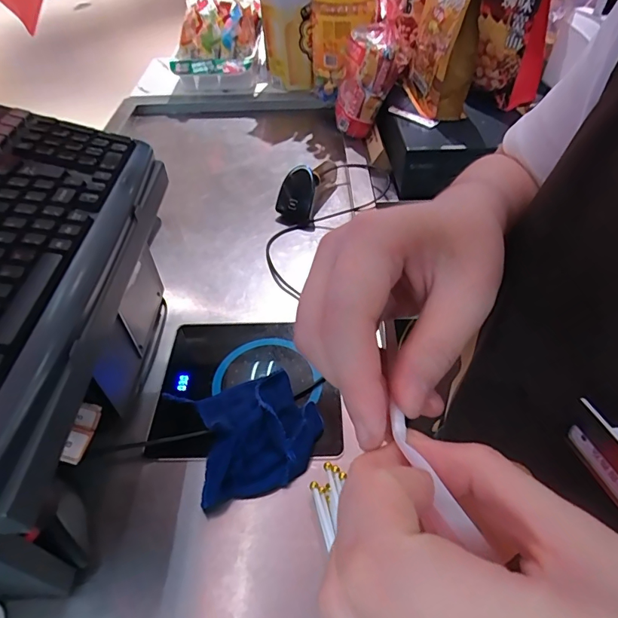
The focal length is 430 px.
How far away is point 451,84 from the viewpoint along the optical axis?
75.8 cm

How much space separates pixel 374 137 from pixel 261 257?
40.0 cm

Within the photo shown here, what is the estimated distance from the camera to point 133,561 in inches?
16.37

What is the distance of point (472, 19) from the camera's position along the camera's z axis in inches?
27.47

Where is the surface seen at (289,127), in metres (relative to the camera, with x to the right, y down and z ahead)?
(-0.048, -0.456, 1.074)

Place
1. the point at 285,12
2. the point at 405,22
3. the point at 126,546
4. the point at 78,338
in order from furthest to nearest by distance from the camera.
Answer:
the point at 285,12 > the point at 405,22 > the point at 126,546 > the point at 78,338

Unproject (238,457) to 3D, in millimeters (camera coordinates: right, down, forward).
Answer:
(-72, 153, 439)

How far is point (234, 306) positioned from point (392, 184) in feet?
1.292

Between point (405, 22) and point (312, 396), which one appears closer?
point (312, 396)

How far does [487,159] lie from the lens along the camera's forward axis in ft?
1.112

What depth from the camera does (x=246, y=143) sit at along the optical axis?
99.2cm

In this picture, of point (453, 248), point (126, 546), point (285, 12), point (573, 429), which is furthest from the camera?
point (285, 12)

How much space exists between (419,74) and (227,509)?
828mm

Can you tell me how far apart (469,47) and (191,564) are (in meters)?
0.850

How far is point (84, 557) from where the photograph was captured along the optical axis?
1.314 feet

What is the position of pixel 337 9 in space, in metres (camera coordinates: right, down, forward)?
(0.060, -0.641, 0.915)

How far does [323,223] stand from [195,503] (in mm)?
500

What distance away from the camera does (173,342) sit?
594 mm

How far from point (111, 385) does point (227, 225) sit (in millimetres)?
380

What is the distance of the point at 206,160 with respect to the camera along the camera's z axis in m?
0.937

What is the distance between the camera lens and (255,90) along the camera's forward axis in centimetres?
111.7

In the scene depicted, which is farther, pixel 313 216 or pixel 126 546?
pixel 313 216

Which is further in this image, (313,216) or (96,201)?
(313,216)
